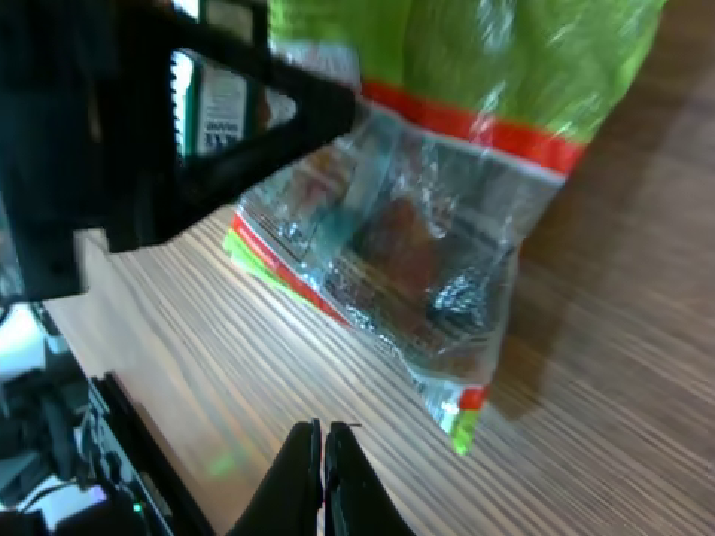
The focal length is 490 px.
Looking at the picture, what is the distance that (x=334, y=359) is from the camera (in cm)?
22.2

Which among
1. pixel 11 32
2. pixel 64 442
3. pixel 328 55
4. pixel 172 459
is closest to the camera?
pixel 11 32

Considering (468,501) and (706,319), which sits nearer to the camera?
(706,319)

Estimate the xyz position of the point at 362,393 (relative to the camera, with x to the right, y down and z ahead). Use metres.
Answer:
(0.002, 0.055, 0.213)

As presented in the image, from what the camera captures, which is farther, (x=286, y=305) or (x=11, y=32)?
(x=286, y=305)

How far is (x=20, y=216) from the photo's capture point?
0.09 meters

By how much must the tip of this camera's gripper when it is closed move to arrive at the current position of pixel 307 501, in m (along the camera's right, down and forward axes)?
(0.001, -0.003, -0.030)

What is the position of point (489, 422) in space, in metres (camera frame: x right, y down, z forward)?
(0.045, 0.054, 0.171)

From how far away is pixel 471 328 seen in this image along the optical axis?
0.14 metres

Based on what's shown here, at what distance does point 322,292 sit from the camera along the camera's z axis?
17.6cm

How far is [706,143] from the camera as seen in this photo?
0.12m

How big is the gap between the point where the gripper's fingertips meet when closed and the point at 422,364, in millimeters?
59

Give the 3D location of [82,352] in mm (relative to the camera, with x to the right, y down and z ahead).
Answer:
(-301, 92, 506)

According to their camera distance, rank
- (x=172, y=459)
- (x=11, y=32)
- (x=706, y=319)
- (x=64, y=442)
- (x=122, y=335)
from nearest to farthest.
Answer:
(x=11, y=32), (x=706, y=319), (x=172, y=459), (x=122, y=335), (x=64, y=442)

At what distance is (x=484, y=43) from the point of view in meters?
0.12

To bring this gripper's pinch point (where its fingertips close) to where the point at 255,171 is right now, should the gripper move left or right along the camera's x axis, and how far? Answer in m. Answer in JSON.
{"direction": "left", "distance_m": 0.025}

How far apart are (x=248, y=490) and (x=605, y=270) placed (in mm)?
257

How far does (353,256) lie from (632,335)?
0.08m

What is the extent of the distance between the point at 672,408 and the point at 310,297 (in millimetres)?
120

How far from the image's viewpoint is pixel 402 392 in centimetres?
19.6

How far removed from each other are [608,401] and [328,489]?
0.11m

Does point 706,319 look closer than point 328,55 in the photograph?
Yes

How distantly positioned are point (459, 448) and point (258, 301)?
0.14 metres

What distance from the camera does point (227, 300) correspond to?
0.28 metres

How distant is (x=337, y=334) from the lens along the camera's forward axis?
0.22 meters

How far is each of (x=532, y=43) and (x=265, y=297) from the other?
0.577ft

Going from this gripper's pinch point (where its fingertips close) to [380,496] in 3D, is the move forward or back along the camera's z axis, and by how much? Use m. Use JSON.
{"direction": "back", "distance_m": 0.030}
